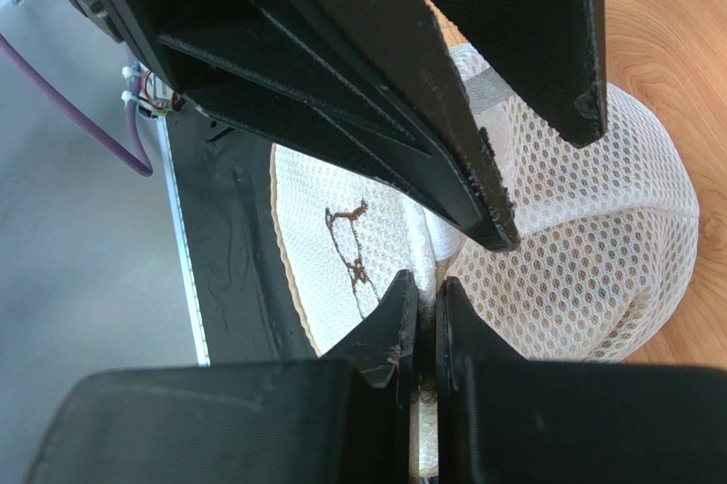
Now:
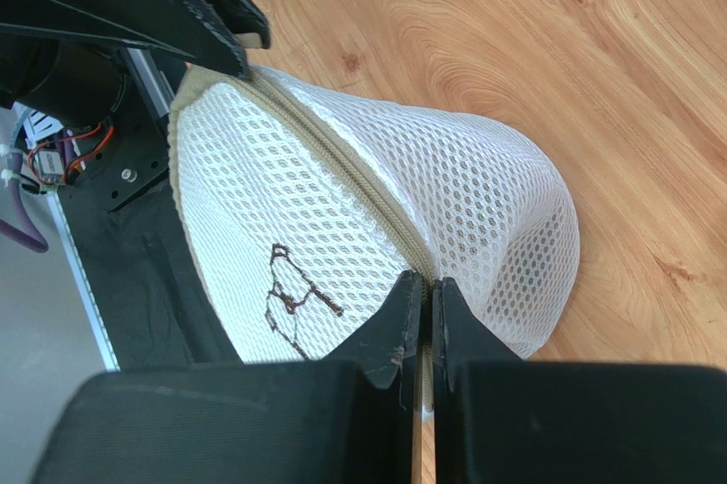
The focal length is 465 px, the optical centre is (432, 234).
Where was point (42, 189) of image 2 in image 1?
[153, 113]
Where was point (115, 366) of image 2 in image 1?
[194, 297]
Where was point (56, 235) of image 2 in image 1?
[160, 160]
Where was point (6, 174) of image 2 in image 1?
[126, 95]
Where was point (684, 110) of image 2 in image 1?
out of view
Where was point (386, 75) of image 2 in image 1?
hidden
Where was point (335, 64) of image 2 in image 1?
out of view
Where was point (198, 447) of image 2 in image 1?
on the gripper
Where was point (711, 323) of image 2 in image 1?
out of view
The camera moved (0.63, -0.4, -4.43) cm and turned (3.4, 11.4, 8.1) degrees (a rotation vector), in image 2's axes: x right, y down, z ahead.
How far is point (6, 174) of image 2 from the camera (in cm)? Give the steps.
In image 1: (126, 95)
Lens distortion: small
Corrected for the turn = (126, 95) rotated by (-3.4, -11.4, -8.1) degrees = (-41, 161)
Shift in x = -41 − 6 = -47 px
Pixels from centre = -41 − 432 = -473 px
Depth = (focal length × move right − pixels from centre × move ahead) ÷ shift = (465 × 0.63 − (-473) × (-4.43)) ÷ (-47) = (292.95 − 2095.39) ÷ (-47) = -1802.44 ÷ (-47) = 38.3 cm
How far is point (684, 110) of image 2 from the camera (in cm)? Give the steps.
In image 1: out of view, so can't triangulate
Estimated depth ≈ 28.2 cm
